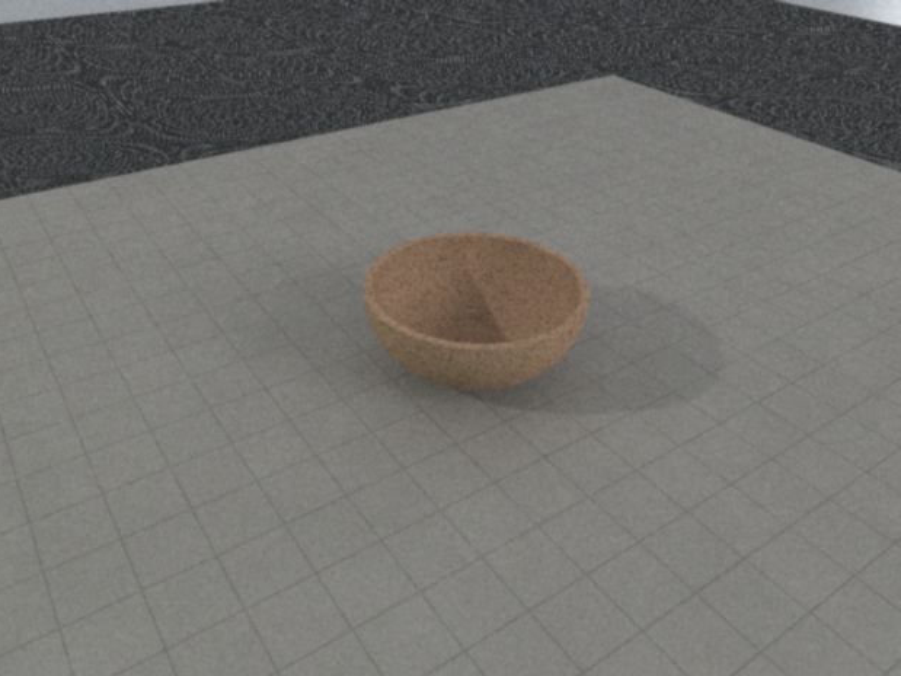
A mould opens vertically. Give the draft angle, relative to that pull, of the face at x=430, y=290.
36 degrees
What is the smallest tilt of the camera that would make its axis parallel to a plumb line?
55 degrees
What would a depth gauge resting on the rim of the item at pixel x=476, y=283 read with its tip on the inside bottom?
4.7 centimetres
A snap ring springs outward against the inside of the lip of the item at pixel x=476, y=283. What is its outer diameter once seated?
11.2 centimetres
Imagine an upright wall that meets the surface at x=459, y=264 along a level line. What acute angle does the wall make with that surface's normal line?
71 degrees
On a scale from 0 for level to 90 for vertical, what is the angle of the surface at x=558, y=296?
70 degrees
